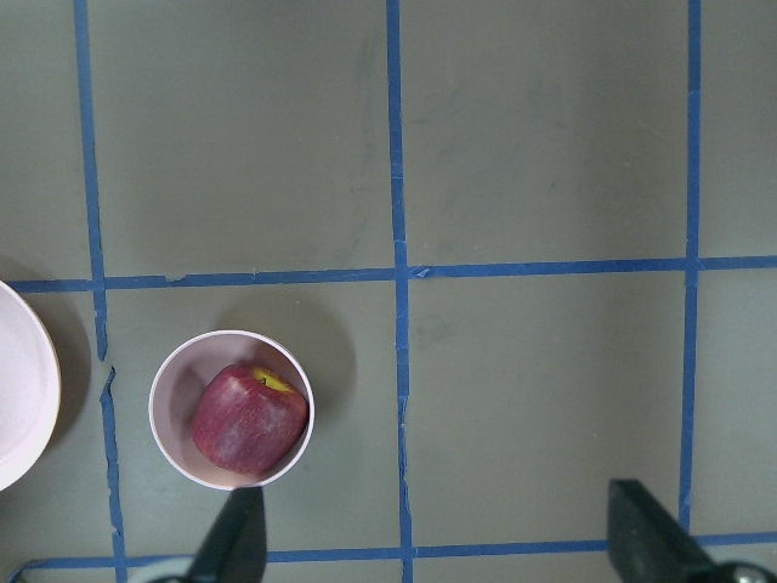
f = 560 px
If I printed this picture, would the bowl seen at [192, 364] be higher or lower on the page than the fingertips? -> Higher
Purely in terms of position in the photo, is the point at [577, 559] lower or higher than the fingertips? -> Lower
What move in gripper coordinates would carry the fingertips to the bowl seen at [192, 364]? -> Left 17.0 centimetres, then down 2.7 centimetres, then forward 27.7 centimetres
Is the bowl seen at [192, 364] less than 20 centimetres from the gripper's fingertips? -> No
